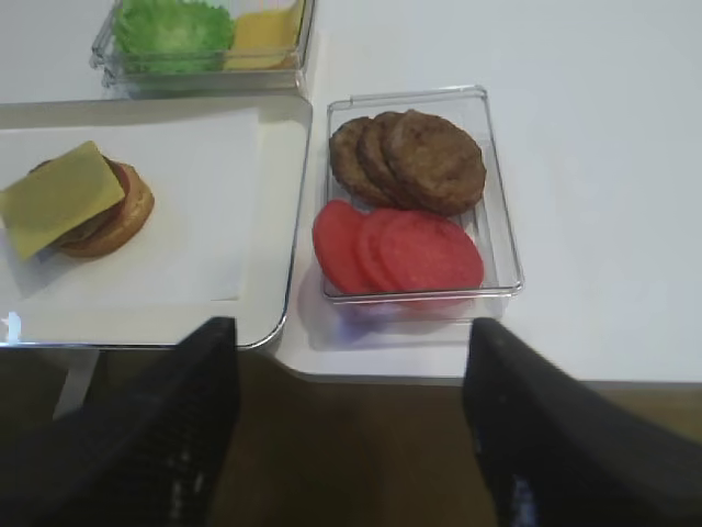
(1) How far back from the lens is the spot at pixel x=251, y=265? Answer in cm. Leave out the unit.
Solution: 43.1
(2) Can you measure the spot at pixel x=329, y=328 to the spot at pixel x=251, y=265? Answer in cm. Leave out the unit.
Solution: 8.6
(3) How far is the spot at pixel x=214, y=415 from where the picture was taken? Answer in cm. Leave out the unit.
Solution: 10.5
